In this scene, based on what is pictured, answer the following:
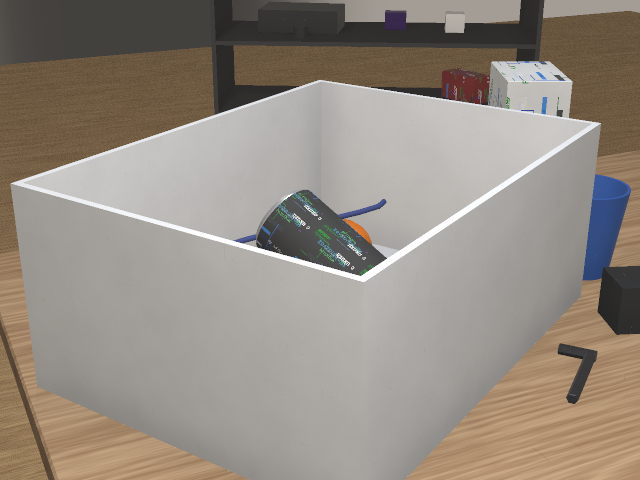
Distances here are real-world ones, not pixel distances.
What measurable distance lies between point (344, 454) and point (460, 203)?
0.411 m

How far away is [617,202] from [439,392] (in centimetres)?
34.1

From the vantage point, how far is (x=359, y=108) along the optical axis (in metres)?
0.965

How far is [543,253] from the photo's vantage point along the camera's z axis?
77.9cm

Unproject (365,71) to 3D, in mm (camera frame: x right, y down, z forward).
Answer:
(235, -871, 4876)

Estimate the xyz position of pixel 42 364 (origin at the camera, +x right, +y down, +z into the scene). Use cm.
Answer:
(-21.6, 9.7, 73.4)

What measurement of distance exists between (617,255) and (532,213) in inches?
11.64

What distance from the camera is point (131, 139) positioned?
373.5cm

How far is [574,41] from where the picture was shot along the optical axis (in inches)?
222.03

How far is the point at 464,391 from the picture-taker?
696mm

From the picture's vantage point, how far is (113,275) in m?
0.650

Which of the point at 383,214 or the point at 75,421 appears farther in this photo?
the point at 383,214

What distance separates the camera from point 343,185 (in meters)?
1.008

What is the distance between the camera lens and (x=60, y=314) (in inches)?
27.53

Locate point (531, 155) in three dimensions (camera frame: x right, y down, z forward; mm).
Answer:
(196, -78, 875)

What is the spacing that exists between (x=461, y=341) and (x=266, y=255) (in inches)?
7.12

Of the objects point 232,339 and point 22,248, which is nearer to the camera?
point 232,339

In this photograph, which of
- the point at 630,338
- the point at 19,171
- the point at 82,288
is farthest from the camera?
the point at 19,171

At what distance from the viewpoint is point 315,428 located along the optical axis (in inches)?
23.09

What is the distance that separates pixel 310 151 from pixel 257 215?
0.102 m

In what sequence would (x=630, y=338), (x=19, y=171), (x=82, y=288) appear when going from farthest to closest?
(x=19, y=171)
(x=630, y=338)
(x=82, y=288)

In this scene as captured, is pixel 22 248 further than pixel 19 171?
No
